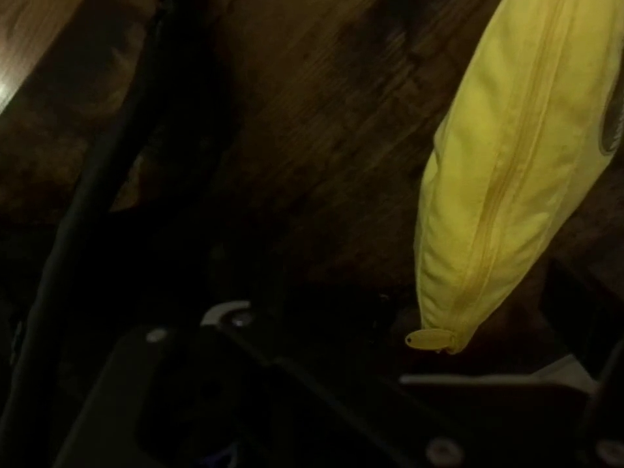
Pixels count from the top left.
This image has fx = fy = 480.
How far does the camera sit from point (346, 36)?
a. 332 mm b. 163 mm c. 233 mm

c.

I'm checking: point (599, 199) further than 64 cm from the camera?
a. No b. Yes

a.

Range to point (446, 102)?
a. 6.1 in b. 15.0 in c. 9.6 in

c.

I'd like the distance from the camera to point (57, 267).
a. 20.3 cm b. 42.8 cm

a.

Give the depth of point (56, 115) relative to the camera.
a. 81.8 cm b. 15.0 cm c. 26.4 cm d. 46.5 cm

c.

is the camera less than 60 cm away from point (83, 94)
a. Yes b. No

a.

